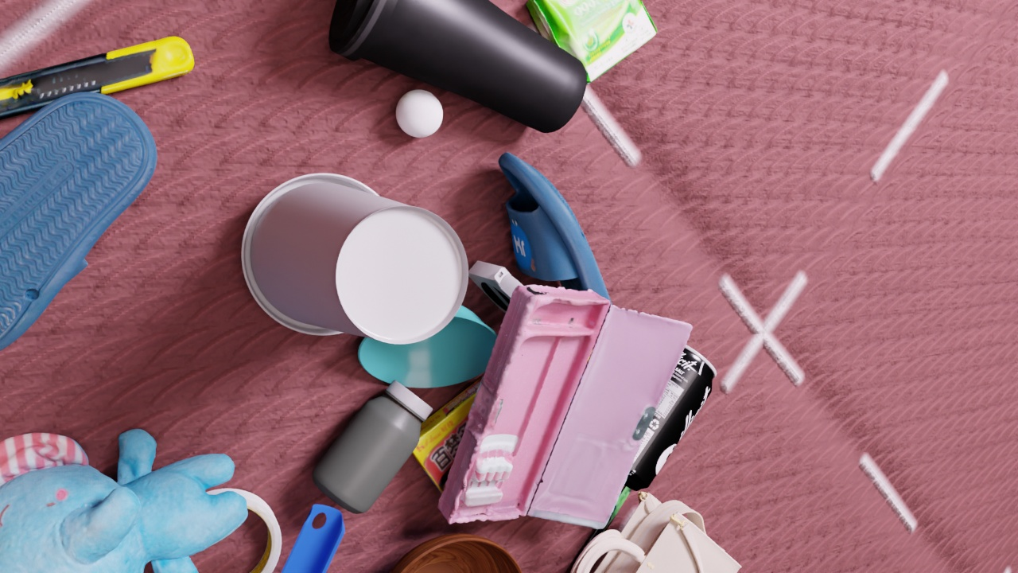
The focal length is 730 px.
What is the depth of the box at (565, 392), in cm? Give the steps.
Edges: (589, 291), (506, 520)
Real size across the line of sight ≈ 22.0 cm
Size in the image = √((589 - 506)² + (520 - 291)²) = 244 px
Depth = focal length × real size / size in the image = 730 × 22.0 / 244 = 65.8 cm
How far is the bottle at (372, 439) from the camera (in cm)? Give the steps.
Edges: (414, 393), (332, 501)
Real size across the line of sight ≈ 11.7 cm
Size in the image = √((414 - 332)² + (501 - 393)²) = 136 px
Depth = focal length × real size / size in the image = 730 × 11.7 / 136 = 62.8 cm
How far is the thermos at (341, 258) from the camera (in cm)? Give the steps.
Edges: (242, 258), (467, 258)
Real size across the line of sight ≈ 16.1 cm
Size in the image = 467 - 242 = 225 px
Depth = focal length × real size / size in the image = 730 × 16.1 / 225 = 52.2 cm
